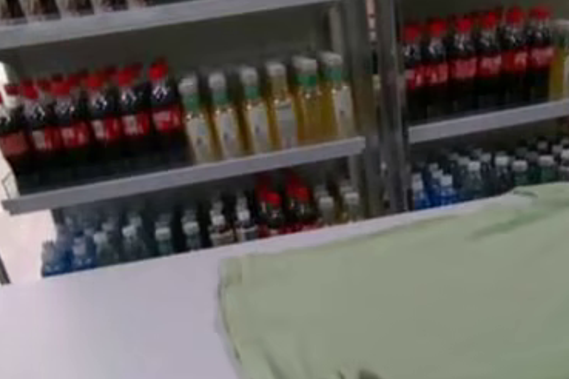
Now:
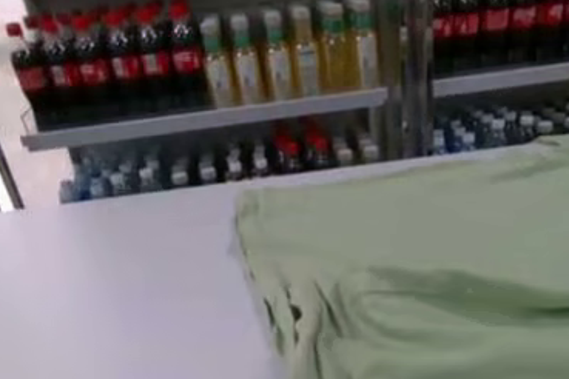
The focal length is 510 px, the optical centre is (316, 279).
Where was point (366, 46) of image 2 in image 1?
[341, 99]
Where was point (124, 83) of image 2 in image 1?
[104, 145]
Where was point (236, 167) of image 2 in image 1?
[219, 220]
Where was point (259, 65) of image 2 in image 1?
[238, 121]
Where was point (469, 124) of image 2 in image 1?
[446, 166]
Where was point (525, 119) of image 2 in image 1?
[499, 160]
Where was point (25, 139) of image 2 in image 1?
[6, 203]
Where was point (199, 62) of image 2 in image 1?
[179, 120]
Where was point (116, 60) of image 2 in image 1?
[96, 123]
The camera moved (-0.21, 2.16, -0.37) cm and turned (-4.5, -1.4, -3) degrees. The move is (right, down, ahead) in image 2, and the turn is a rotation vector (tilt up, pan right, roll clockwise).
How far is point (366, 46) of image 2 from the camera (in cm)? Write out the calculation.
In image 1: (341, 99)
Lens distortion: small
With the camera's turn undone = (341, 99) rotated by (4.5, 1.4, 3) degrees = (365, 54)
Disparity in y = 54 - 46 = 8 px, too small to triangulate
Depth by eye ≈ 121.2 cm
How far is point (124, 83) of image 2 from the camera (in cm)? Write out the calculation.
In image 1: (104, 145)
Lens distortion: small
With the camera's turn undone = (104, 145) rotated by (4.5, 1.4, 3) degrees = (122, 92)
Disparity in y = 92 - 83 = 9 px, too small to triangulate
Depth by eye ≈ 119.3 cm
